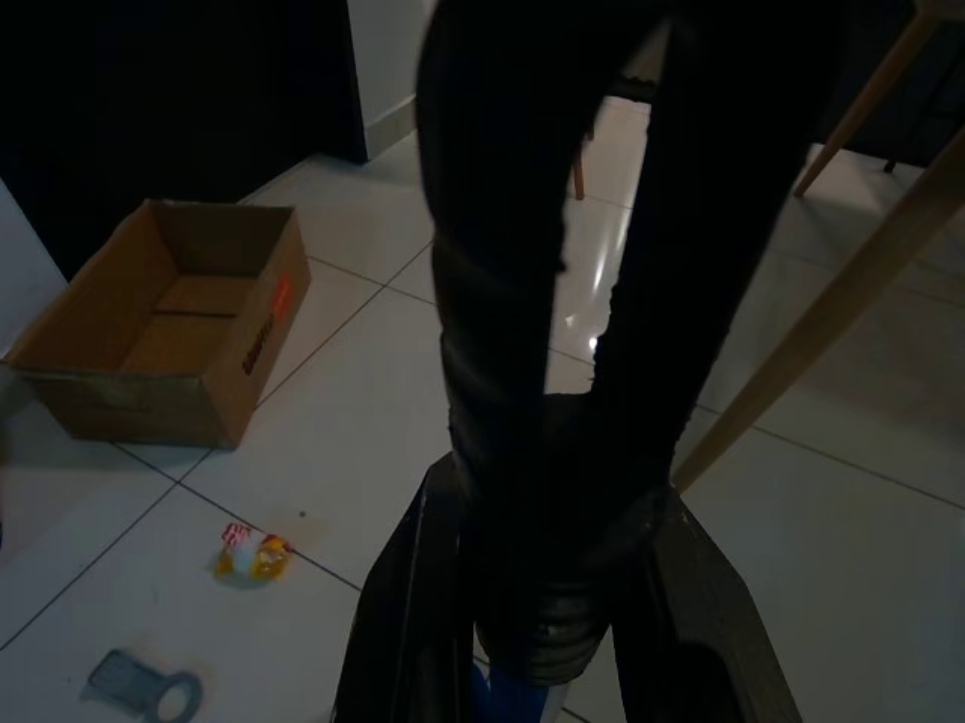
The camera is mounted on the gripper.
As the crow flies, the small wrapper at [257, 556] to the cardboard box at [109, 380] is 34.1 centimetres.
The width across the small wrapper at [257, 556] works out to 6.1 centimetres.
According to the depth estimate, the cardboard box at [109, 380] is 88.5 centimetres from the camera.
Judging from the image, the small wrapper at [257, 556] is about 8.7 centimetres long.
